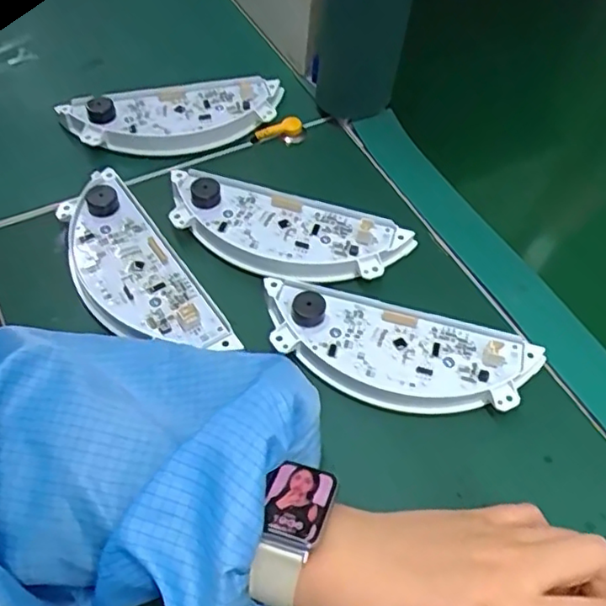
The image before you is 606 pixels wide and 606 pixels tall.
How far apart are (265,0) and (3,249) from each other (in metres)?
0.431

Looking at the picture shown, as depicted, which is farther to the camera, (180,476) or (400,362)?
(400,362)

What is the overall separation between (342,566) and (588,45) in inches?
32.40

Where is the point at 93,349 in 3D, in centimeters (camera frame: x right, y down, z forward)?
(-12.1, 2.7, 36.2)

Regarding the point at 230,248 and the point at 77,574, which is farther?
the point at 230,248

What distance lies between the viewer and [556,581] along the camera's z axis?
257 mm

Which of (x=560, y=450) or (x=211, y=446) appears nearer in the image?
(x=211, y=446)

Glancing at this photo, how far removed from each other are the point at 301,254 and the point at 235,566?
233 millimetres

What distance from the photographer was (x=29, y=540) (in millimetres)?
287

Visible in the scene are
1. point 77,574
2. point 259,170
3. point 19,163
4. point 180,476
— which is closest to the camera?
point 180,476

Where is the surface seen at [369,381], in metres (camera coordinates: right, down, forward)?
(0.040, 0.048, 0.380)

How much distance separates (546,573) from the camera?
10.11 inches

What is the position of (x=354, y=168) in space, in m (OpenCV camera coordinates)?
(0.045, -0.117, 0.546)

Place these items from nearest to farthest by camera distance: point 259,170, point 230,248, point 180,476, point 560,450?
point 180,476, point 560,450, point 230,248, point 259,170

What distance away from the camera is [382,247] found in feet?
1.460

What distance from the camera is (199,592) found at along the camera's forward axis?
0.858 feet

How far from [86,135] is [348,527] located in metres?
0.374

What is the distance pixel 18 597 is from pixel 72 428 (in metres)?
0.078

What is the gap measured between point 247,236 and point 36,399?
0.184 m

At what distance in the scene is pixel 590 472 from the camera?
0.367 metres

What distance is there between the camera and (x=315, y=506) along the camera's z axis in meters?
0.277

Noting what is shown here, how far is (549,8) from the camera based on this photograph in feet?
2.524

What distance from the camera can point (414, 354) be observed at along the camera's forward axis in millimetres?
392
